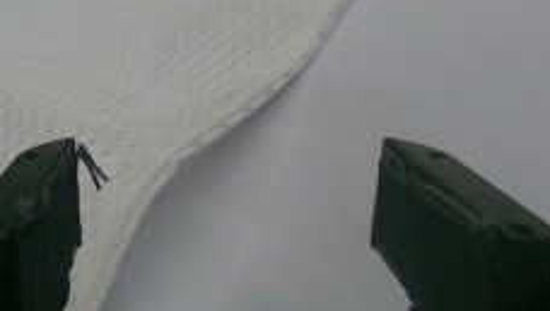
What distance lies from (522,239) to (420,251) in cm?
1.9

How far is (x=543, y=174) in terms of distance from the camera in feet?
0.575

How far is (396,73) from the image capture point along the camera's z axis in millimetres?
200

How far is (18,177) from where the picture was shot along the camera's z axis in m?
0.080

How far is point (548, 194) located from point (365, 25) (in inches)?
3.51

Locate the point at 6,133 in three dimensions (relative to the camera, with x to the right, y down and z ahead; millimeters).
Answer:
(-107, -9, 195)

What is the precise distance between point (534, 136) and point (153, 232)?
0.126 metres

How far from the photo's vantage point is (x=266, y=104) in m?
0.196

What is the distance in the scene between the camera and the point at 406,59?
204 mm

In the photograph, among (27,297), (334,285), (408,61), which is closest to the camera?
(27,297)

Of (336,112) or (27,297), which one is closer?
(27,297)

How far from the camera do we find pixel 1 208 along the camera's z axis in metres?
0.071

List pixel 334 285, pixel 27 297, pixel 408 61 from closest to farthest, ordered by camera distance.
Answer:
pixel 27 297 → pixel 334 285 → pixel 408 61

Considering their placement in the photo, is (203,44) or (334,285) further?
(203,44)

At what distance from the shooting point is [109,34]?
22.4 centimetres

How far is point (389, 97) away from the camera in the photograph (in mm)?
194

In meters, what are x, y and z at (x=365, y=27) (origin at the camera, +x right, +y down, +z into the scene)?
(0.034, -0.050, 0.214)

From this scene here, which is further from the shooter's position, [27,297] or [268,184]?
[268,184]

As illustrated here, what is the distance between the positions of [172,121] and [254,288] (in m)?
0.070

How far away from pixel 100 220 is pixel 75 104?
56 millimetres

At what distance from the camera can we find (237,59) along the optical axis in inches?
8.22

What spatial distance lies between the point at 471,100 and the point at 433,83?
0.014 meters

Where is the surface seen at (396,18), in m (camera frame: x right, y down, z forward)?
(0.047, -0.054, 0.216)
